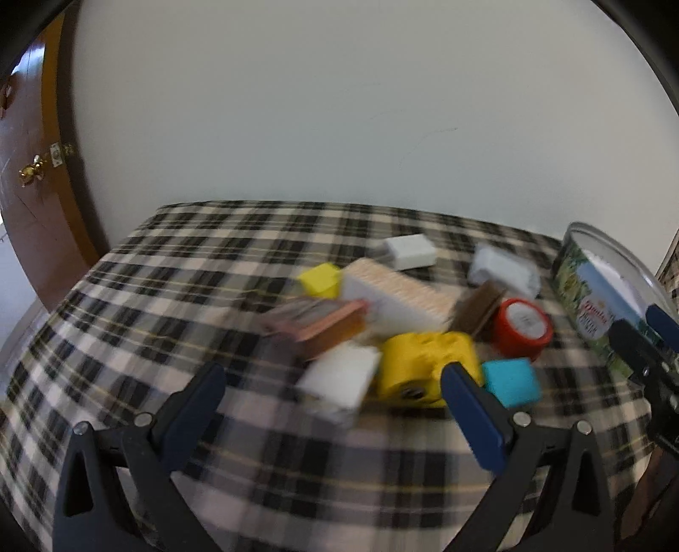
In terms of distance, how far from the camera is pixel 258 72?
0.884 feet

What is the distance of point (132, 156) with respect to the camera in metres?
0.369

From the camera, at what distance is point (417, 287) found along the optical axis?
0.553ft

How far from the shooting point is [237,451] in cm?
12.4

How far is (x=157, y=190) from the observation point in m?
0.417

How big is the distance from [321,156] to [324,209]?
0.274 ft

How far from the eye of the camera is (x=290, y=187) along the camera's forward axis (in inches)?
15.25

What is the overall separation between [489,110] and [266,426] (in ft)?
1.455

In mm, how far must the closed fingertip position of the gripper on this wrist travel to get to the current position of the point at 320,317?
23

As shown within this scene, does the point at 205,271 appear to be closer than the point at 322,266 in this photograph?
No

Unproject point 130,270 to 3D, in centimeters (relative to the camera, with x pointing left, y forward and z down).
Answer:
(26.4, 26.4, -2.7)

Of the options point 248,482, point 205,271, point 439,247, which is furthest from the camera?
point 439,247

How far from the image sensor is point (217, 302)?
0.220 m

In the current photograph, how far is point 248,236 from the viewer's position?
1.012 feet

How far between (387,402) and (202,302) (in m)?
0.181

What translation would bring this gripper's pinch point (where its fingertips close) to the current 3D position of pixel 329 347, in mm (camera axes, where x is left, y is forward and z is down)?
(1, 10, -4)

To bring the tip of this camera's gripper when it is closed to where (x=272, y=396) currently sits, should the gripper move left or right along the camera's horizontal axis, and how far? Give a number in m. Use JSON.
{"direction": "left", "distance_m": 0.038}

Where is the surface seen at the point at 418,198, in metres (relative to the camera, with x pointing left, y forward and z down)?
(-0.133, 0.364, -0.141)

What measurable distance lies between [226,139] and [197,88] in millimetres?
117

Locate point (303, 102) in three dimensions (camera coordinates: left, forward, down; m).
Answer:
(0.040, 0.298, -0.268)

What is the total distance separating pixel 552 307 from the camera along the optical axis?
210mm

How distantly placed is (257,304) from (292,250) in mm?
88

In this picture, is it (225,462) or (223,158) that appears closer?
(225,462)

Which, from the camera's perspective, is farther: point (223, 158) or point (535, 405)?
point (223, 158)

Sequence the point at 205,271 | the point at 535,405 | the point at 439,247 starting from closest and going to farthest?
1. the point at 535,405
2. the point at 205,271
3. the point at 439,247

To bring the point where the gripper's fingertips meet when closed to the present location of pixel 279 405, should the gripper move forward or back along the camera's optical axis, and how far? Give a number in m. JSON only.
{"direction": "forward", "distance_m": 0.019}

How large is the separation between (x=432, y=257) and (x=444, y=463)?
19.5cm
